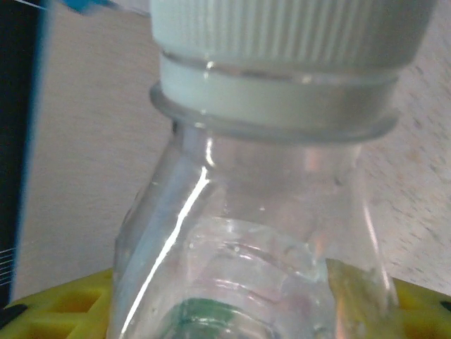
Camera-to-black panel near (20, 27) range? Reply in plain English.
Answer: In camera coordinates, the black panel near (20, 27) has a depth of 403mm.
